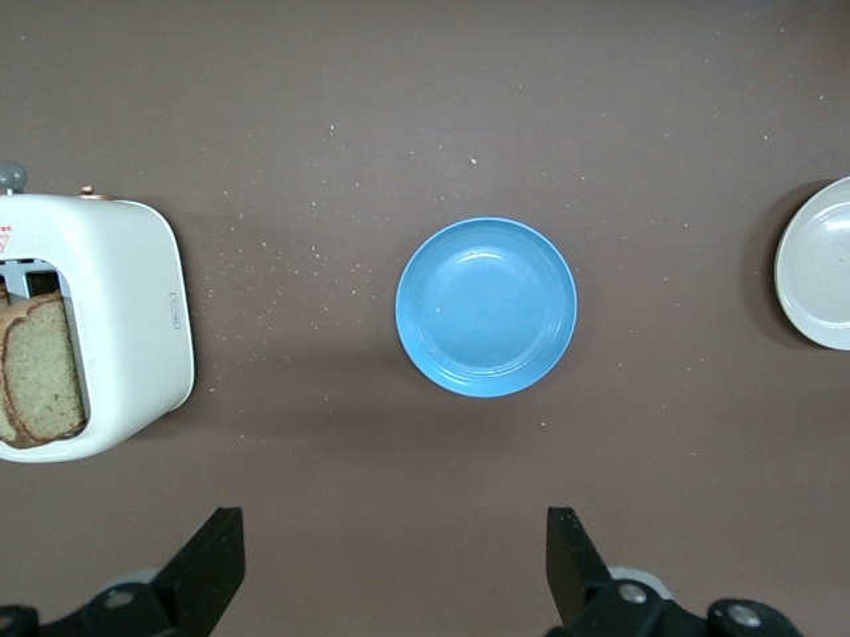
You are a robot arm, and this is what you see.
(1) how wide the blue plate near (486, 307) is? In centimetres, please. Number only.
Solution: 19.8
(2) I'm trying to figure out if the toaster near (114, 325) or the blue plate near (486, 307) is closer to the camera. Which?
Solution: toaster
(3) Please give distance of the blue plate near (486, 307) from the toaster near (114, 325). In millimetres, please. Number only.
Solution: 359
